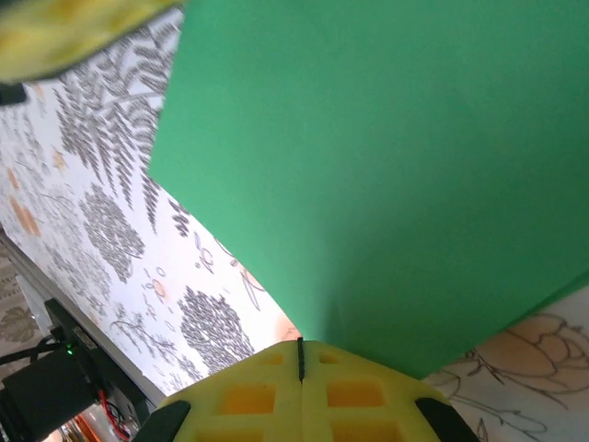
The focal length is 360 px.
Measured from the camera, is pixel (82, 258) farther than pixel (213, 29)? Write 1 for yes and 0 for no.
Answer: 1
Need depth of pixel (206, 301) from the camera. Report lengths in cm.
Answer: 14.0 centimeters.
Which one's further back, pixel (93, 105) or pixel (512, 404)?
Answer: Pixel (93, 105).
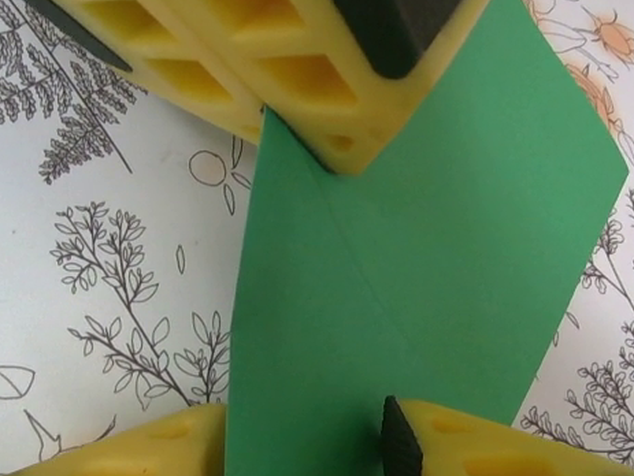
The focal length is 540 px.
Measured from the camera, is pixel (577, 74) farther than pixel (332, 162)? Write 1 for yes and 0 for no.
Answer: 1
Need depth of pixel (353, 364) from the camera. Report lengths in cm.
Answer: 9.8 centimeters.
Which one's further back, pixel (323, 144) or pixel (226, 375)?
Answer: Pixel (226, 375).
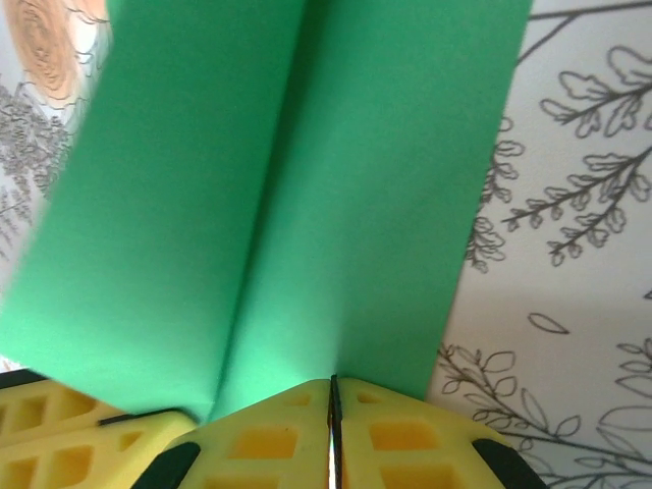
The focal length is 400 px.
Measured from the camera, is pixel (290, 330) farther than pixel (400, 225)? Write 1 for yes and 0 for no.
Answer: 1
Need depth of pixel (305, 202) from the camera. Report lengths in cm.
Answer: 8.0 centimeters.
